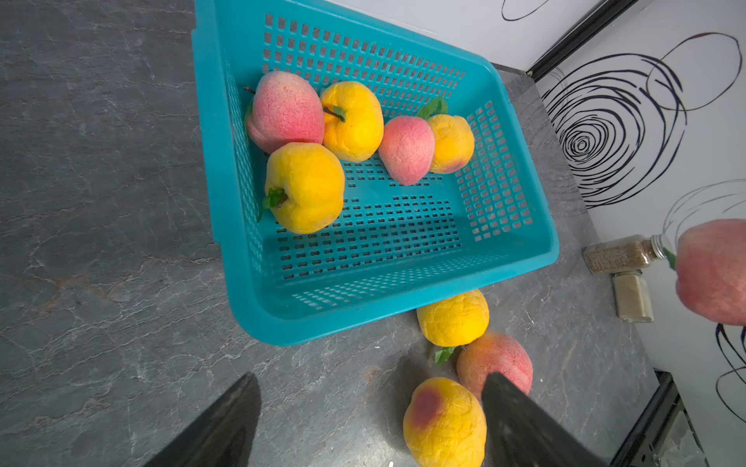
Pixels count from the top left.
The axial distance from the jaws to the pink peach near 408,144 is 24.4 cm.
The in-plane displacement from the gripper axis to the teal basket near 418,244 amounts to 6.3 cm to the right and 7.8 cm down.
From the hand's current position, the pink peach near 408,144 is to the right.
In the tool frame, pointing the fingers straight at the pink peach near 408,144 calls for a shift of 4.2 cm to the right and 4.1 cm up.
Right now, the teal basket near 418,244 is 26.3 cm from the gripper tips.
